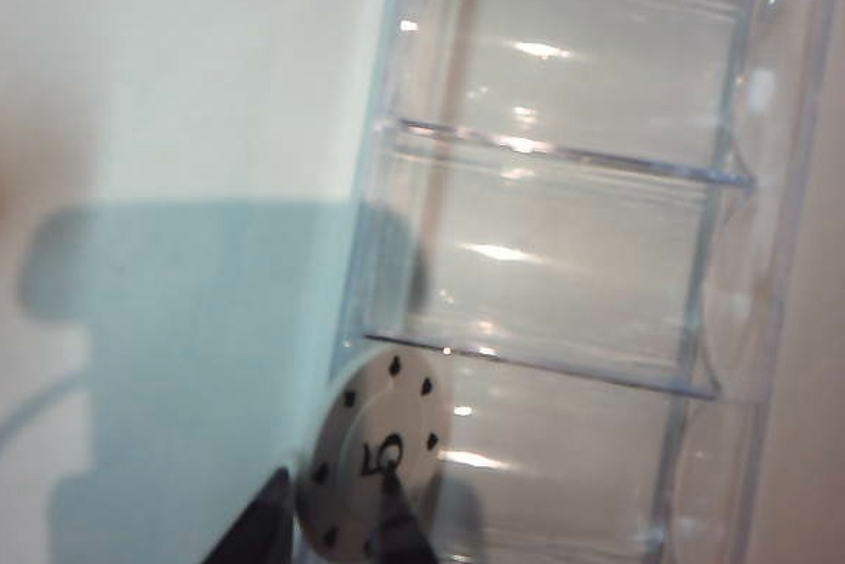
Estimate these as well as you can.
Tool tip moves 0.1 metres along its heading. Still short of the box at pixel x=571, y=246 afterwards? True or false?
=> false
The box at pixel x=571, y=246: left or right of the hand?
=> right
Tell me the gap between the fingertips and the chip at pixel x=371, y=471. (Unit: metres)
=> approx. 0.018 metres
